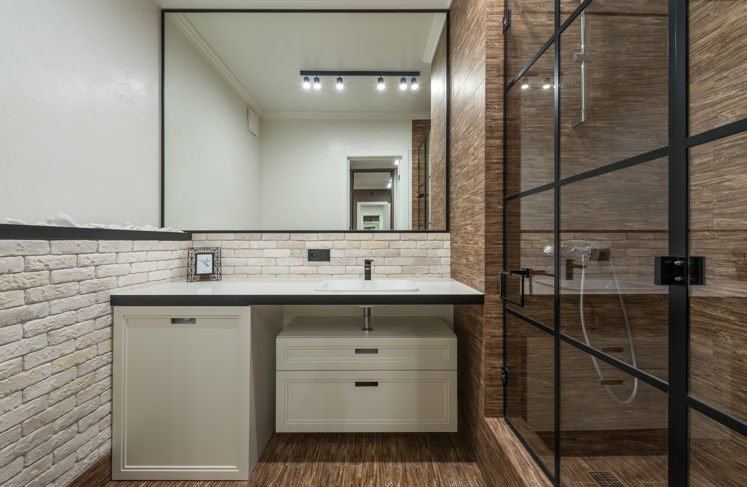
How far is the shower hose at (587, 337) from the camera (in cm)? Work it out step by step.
Edges: (588, 247), (619, 403)
Real size ≈ 36.9 cm
Apparent size = √((619 − 588)² + (403 − 247)²) = 159 px
Focal length ≈ 320 px
Distance from the camera = focal length × real size / apparent size = 320 × 36.9 / 159 = 74.3 cm
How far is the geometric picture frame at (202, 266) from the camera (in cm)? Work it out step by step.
Edges: (187, 265), (221, 265)
Real size ≈ 21.6 cm
Apparent size = 221 − 187 = 34 px
Distance from the camera = focal length × real size / apparent size = 320 × 21.6 / 34 = 203.3 cm
